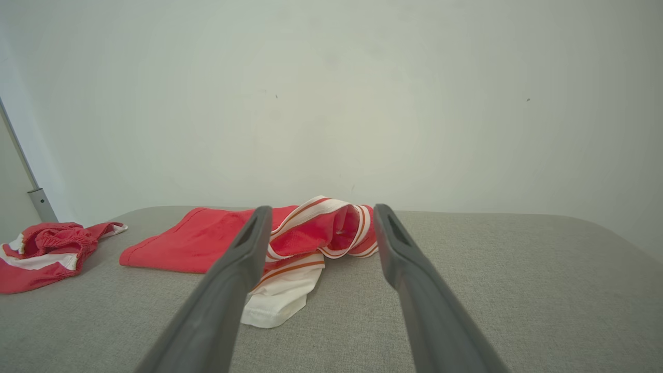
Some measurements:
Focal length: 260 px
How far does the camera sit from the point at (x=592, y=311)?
Maybe 25.3cm.
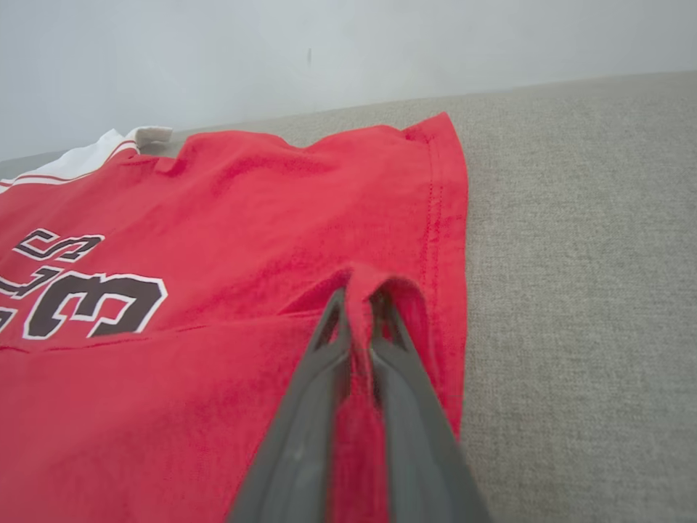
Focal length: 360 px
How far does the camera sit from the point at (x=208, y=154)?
Maybe 27.1cm.
